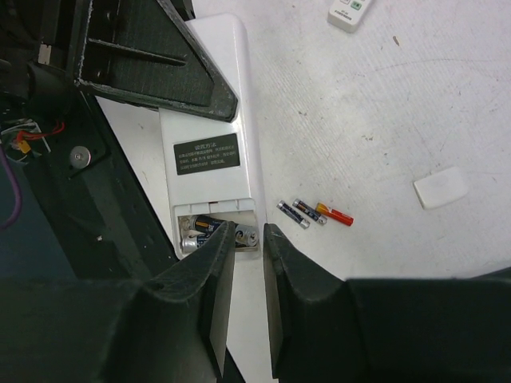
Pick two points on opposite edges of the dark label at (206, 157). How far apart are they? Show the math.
Physical size ≈ 1.7 cm
Edges: (204, 138), (209, 170)
Apparent size = √((209 − 204)² + (170 − 138)²) = 32 px
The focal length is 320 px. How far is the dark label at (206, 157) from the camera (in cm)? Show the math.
Depth = focal length × physical size ÷ apparent size = 320 × 1.7 ÷ 32 = 17.0 cm
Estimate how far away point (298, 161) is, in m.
0.36
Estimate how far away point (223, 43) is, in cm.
16.0
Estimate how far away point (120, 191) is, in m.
0.40
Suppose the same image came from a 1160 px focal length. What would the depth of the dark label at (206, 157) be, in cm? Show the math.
Depth = focal length × physical size ÷ apparent size = 1160 × 1.7 ÷ 32 = 61.6 cm
